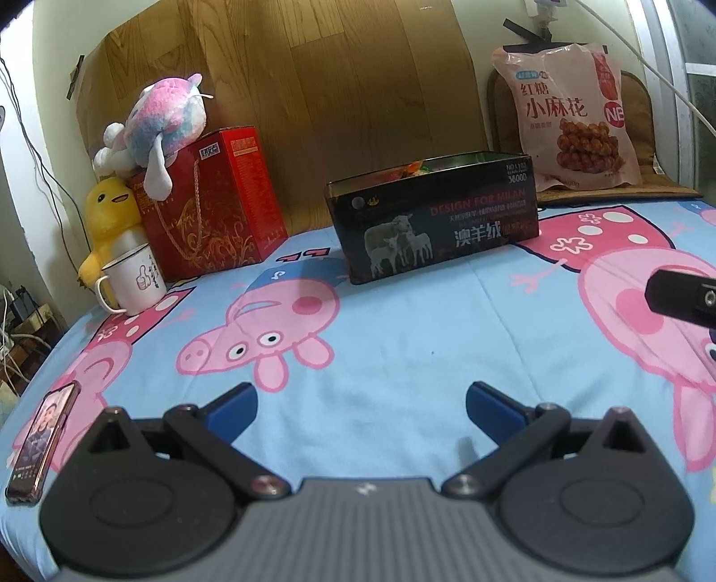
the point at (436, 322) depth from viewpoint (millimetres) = 227
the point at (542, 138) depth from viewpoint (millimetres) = 389
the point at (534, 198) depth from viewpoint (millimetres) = 286
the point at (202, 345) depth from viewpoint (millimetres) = 279
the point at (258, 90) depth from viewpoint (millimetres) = 431
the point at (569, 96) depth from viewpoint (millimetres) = 344
